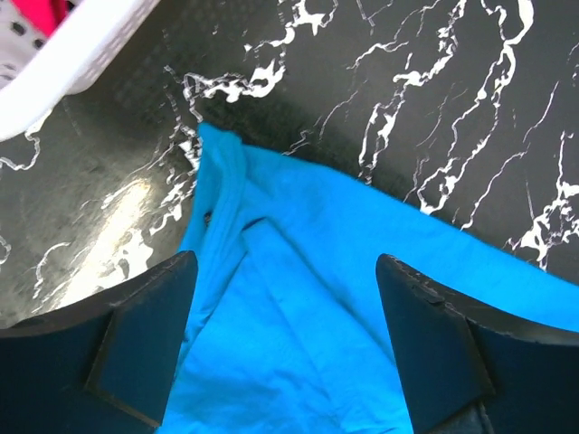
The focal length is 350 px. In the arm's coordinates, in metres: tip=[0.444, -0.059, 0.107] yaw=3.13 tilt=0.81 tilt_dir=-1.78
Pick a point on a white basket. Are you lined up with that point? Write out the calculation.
White basket: pixel (37, 76)
Spot straight below the gripper: (261, 239)
Offset right in the picture ≈ -0.087 m
Offset up in the picture ≈ 0.069 m
Picture right, in the arm's axes = (cos(yaw), sin(yaw)) = (cos(3.13), sin(3.13)) = (-1.000, 0.012)
Picture up, in the arm's axes = (-sin(yaw), cos(yaw)) = (-0.012, -1.000)
Move = offset right · picture right + offset up · picture up = -0.087 · (-1.000, 0.012) + 0.069 · (-0.012, -1.000) = (0.086, -0.070) m
New position = tip + move = (0.444, -0.059) + (0.086, -0.070) = (0.530, -0.129) m
Length of the move = √(0.086² + (-0.070)²) = 0.111 m
Lined up (within 0.02 m)? 0.111 ≥ 0.02, so no
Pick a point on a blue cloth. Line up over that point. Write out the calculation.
Blue cloth: pixel (286, 352)
Spot straight below the gripper: (261, 239)
Offset right in the picture ≈ 0.018 m
Offset up in the picture ≈ -0.079 m
Picture right, in the arm's axes = (cos(yaw), sin(yaw)) = (cos(3.13), sin(3.13)) = (-1.000, 0.012)
Picture up, in the arm's axes = (-sin(yaw), cos(yaw)) = (-0.012, -1.000)
Move = offset right · picture right + offset up · picture up = 0.018 · (-1.000, 0.012) + (-0.079) · (-0.012, -1.000) = (-0.017, 0.079) m
New position = tip + move = (0.444, -0.059) + (-0.017, 0.079) = (0.427, 0.020) m
Length of the move = √((-0.017)² + 0.079²) = 0.081 m
Lined up before moving (within 0.02 m)? 0.081 ≥ 0.02, so no
